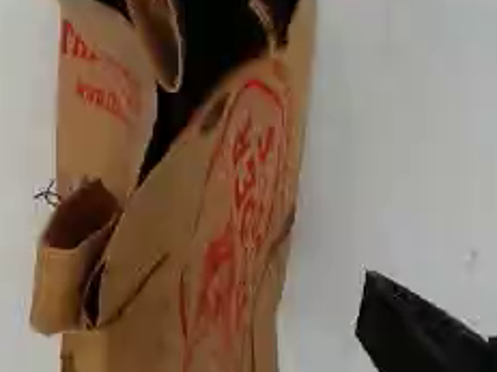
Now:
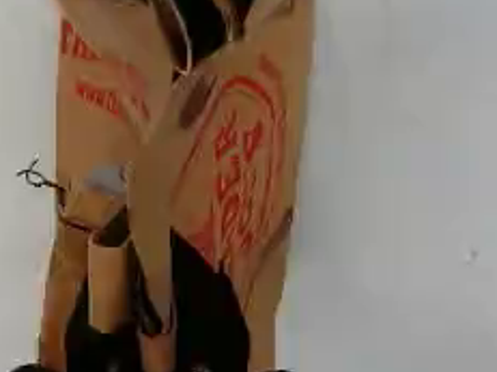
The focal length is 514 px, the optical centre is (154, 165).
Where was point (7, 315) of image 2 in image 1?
[7, 313]
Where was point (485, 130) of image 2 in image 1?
[485, 129]
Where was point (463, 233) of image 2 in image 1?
[463, 233]
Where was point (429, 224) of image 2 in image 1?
[429, 224]
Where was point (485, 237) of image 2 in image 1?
[485, 237]
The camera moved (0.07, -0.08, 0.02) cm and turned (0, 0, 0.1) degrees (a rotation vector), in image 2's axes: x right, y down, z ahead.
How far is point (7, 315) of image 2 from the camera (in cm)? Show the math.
In image 1: (7, 313)
Lens distortion: small
Without the rotation = (7, 313) rotated by (0, 0, -0.1) degrees = (7, 313)
Disparity in y = 313 - 315 = -2 px, too small to triangulate
Depth ~ 51.0 cm
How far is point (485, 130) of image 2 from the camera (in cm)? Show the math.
In image 1: (485, 129)
Lens distortion: small
Without the rotation = (485, 129) rotated by (0, 0, -0.1) degrees = (485, 128)
Disparity in y = 128 - 130 = -2 px, too small to triangulate
Depth ~ 44.0 cm
